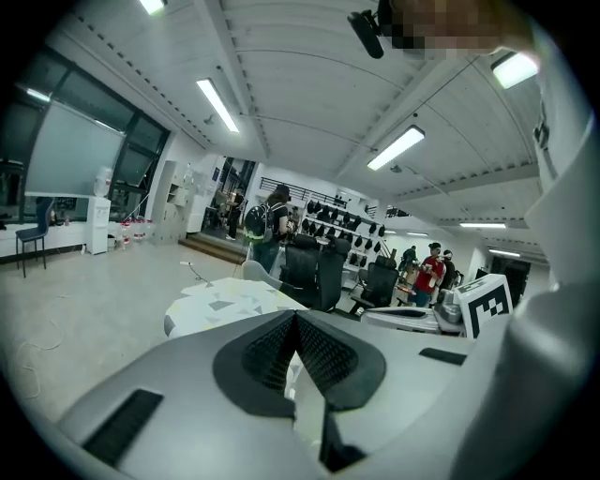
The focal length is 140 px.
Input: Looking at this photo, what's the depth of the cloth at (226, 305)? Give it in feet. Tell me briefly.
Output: I'd say 1.9 ft.
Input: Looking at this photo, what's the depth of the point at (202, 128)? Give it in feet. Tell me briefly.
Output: I'd say 8.2 ft.
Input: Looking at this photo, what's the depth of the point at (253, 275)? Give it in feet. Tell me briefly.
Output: I'd say 3.8 ft.
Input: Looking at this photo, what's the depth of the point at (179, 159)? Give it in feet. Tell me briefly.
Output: I'd say 8.5 ft.
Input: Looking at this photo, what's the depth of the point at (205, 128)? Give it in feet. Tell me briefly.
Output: I'd say 8.2 ft.
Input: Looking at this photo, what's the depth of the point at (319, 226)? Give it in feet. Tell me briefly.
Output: I'd say 10.2 ft.
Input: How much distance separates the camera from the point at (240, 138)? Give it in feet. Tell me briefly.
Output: 9.3 ft from the camera.
